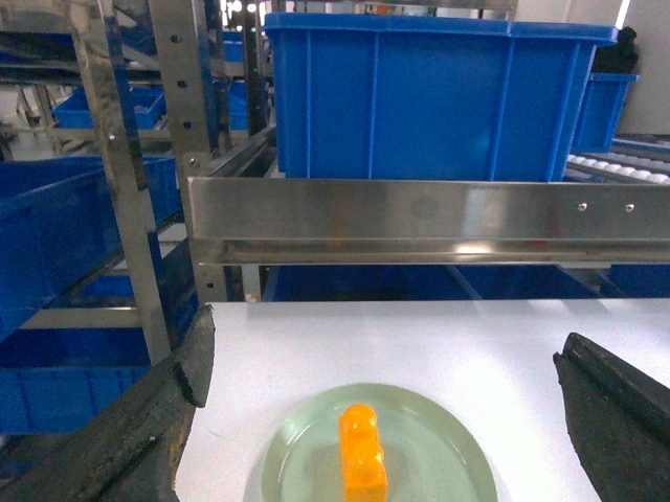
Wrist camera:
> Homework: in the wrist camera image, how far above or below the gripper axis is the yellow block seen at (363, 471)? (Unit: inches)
8.4 inches down
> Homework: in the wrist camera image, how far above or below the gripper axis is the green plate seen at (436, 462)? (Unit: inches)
10.4 inches down
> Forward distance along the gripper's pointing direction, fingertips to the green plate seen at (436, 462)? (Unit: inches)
5.7 inches
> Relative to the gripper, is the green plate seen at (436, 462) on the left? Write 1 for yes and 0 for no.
0
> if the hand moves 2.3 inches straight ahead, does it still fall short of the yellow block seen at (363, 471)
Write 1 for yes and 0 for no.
1
